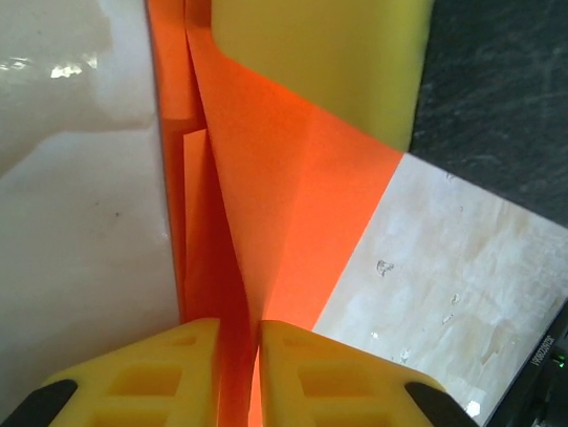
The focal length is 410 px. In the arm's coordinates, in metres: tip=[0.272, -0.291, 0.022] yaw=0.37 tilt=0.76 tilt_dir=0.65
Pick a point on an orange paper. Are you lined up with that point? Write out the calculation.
Orange paper: pixel (277, 206)
Going straight down, the gripper lands at: (229, 330)
Error right in the picture ≈ 0.016 m
Error up in the picture ≈ 0.027 m
Picture right, in the arm's axes = (cos(yaw), sin(yaw)) = (cos(0.37), sin(0.37)) = (0.932, 0.362)
Picture up, in the arm's axes = (-sin(yaw), cos(yaw)) = (-0.362, 0.932)
Move = error right * picture right + error up * picture up = 0.016 * (0.932, 0.362) + 0.027 * (-0.362, 0.932) = (0.005, 0.031) m
New position = tip + move = (0.272, -0.291) + (0.005, 0.031) = (0.277, -0.260) m
Distance to move = sqrt(0.005^2 + 0.031^2) = 0.031 m
Lined up (within 0.02 m)? 0.031 >= 0.02, so no
